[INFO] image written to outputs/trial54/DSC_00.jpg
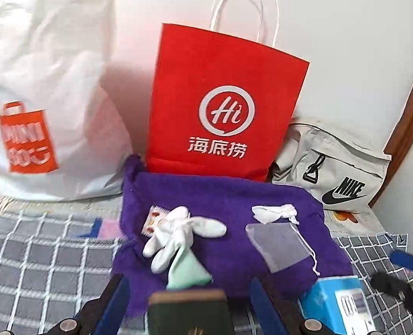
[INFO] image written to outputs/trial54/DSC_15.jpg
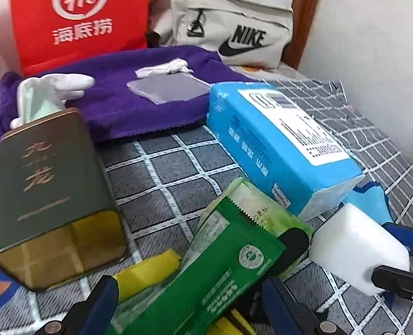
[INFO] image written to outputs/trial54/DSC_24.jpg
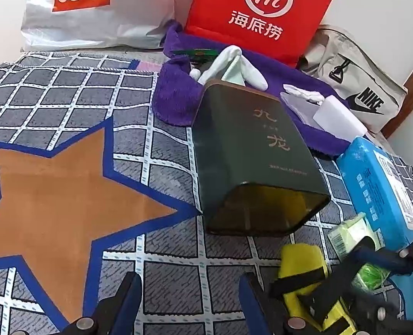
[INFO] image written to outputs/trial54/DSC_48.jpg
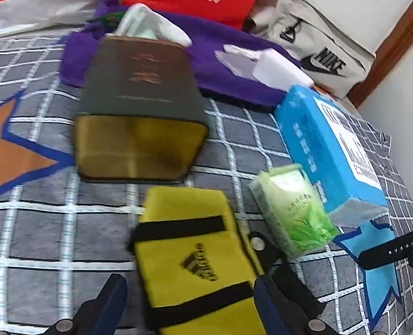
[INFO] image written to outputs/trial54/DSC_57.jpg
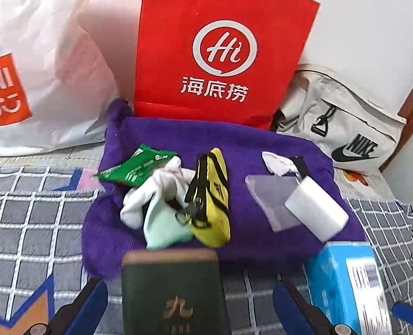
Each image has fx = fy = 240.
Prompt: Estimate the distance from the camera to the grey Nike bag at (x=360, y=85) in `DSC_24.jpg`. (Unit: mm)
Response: About 428 mm.

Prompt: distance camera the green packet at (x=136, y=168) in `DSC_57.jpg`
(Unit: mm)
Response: 249 mm or so.

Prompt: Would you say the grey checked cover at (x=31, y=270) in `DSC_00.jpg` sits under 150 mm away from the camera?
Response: no

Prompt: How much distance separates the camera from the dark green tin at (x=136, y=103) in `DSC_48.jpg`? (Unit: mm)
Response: I'd estimate 123 mm.

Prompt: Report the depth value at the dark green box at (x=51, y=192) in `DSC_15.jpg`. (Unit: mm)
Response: The dark green box at (x=51, y=192) in `DSC_15.jpg` sits about 108 mm away.

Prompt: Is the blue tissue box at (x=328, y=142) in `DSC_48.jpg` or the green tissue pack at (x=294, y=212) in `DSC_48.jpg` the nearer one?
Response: The green tissue pack is closer to the camera.

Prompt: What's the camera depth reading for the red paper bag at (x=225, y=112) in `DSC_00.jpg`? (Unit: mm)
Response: That's 357 mm.

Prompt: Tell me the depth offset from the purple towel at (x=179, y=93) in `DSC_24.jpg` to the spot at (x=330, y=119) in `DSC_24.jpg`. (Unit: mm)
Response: Estimated 114 mm.

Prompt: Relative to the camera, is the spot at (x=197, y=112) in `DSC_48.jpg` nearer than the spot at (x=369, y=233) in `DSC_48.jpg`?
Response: yes

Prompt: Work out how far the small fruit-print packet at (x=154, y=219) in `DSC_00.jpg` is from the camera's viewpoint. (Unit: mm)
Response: Maybe 328 mm.

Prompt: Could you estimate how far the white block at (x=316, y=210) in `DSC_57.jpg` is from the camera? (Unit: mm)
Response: I'd say 276 mm.

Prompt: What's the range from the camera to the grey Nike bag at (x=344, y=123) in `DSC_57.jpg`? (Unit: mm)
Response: Maybe 383 mm.

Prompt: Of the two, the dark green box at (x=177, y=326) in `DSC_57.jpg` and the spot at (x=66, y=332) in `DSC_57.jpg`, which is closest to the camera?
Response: The spot at (x=66, y=332) in `DSC_57.jpg` is closer to the camera.

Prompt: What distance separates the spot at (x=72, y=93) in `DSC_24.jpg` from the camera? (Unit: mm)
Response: It's roughly 227 mm from the lens.

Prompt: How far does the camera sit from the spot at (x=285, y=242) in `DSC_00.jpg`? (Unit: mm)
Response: Estimated at 358 mm.

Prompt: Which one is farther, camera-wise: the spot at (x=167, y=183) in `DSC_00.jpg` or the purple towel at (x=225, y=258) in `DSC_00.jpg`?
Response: It's the spot at (x=167, y=183) in `DSC_00.jpg`.

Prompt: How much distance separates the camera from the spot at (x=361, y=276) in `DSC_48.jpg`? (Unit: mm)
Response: That's 193 mm.

